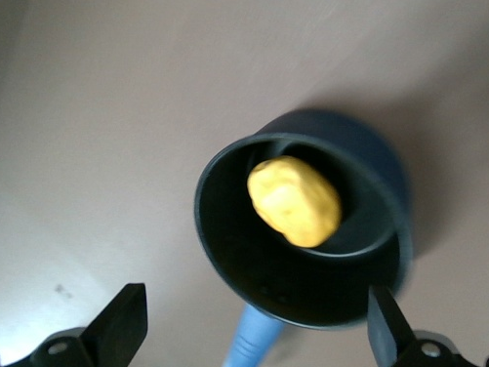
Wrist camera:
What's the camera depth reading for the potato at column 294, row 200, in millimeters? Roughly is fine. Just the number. 307
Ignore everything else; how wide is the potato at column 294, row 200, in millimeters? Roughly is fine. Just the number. 85
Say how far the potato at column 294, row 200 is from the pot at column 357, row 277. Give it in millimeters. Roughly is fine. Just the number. 97
